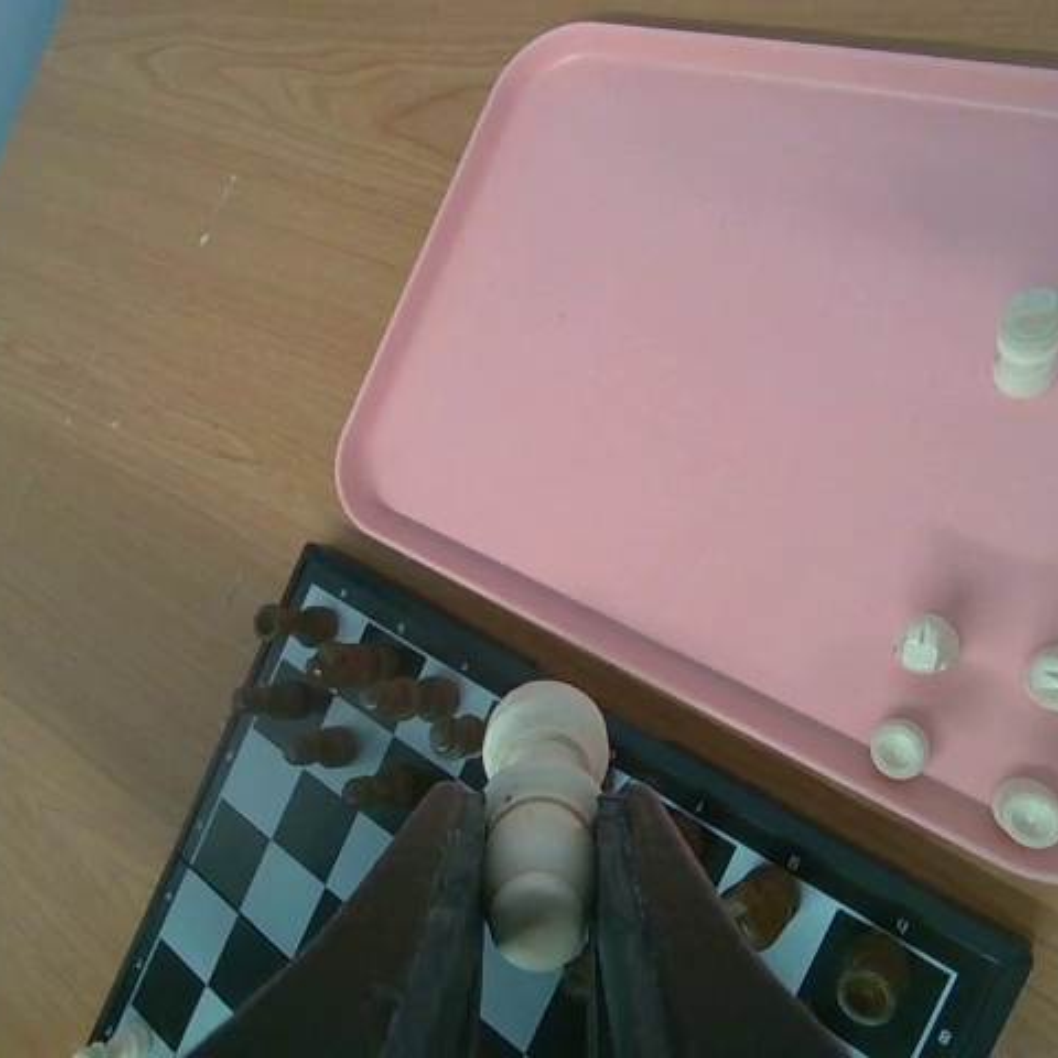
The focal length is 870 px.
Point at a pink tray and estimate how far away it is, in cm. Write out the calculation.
Location: (713, 289)
Opposite edges: (771, 748), (846, 49)
Apparent span = √((846 − 771)² + (748 − 49)²) = 703 px
True span ≈ 23.3 cm
Distance = focal length × true span ÷ apparent span = 870 × 23.3 ÷ 703 = 28.8 cm
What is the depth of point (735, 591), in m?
0.285
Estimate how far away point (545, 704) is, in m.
0.113
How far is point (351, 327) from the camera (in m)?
0.384
